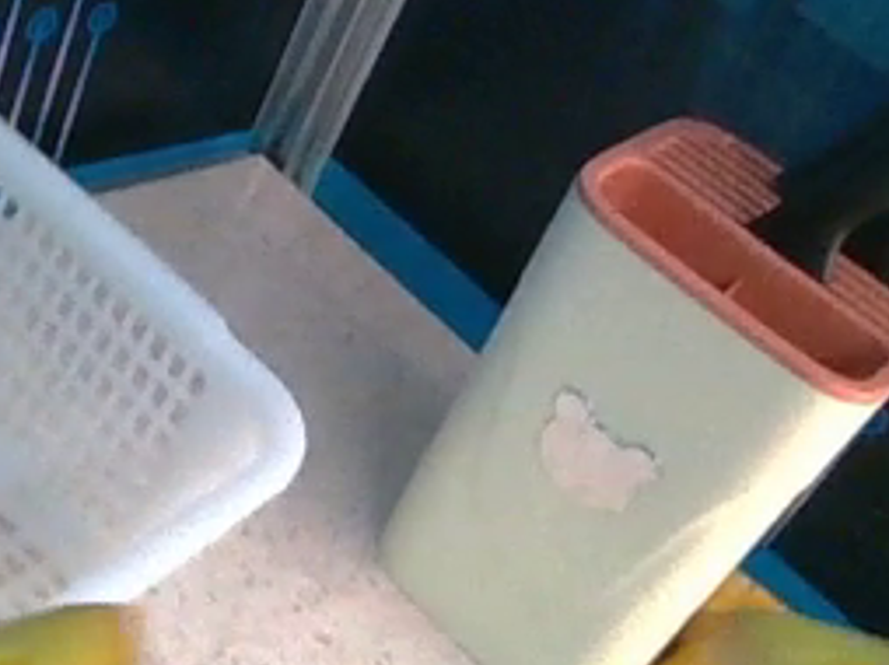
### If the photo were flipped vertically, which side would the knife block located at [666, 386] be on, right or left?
Right

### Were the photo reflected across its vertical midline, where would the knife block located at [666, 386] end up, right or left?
Left

